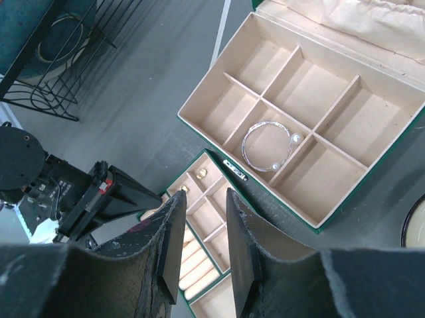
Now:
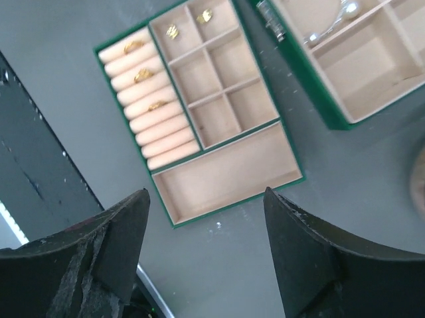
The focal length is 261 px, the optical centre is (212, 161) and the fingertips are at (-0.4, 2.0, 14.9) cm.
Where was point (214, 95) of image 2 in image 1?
[221, 227]
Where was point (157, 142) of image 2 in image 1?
[188, 275]
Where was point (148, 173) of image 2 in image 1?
[186, 303]
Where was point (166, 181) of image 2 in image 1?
[204, 307]
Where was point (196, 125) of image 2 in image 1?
[214, 254]
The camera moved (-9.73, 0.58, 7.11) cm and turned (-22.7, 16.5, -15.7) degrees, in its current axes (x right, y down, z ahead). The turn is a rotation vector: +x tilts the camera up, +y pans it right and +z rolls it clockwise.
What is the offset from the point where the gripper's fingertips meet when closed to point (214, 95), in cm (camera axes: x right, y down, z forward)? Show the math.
Same point in image 1: (221, 227)
Lens distortion: small
Corrected for the turn = (221, 227) rotated by (22.7, -16.5, 15.7) degrees = (141, 112)
Shift in x = 141 - 214 = -73 px
Pixels from centre = 141 - 212 = -71 px
Depth = (focal length * move right - pixels from centre * move ahead) / shift = (261 * (-9.73) - (-71) * 7.11) / (-73) = (-2539.53 - (-504.81)) / (-73) = -2034.72 / (-73) = 27.9 cm
Right of the camera = (x - centre x) * depth / focal length = (214 - 212) * 27.9 / 261 = 0.2 cm
Down from the camera = (y - centre y) * depth / focal length = (95 - 161) * 27.9 / 261 = -7.1 cm
From the fingertips = (right, down, depth) - fingertips = (0.2, -7.1, 27.9) - (-0.4, 2.0, 14.9) = (0.6, -9.1, 13.0) cm
Would closing now pinch that exact spot? no
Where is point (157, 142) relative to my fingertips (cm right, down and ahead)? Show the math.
Same point in image 1: (188, 275)
Lens distortion: small
Corrected for the turn = (188, 275) rotated by (22.7, -16.5, 15.7) degrees = (96, 149)
Shift in x = 96 - 157 = -61 px
Pixels from centre = 96 - 212 = -116 px
Depth = (focal length * move right - pixels from centre * move ahead) / shift = (261 * (-9.73) - (-116) * 7.11) / (-61) = (-2539.53 - (-824.76)) / (-61) = -1714.77 / (-61) = 28.1 cm
Right of the camera = (x - centre x) * depth / focal length = (157 - 212) * 28.1 / 261 = -5.9 cm
Down from the camera = (y - centre y) * depth / focal length = (142 - 161) * 28.1 / 261 = -2.0 cm
From the fingertips = (right, down, depth) - fingertips = (-5.9, -2.0, 28.1) - (-0.4, 2.0, 14.9) = (-5.5, -4.0, 13.2) cm
Would closing now pinch that exact spot? no
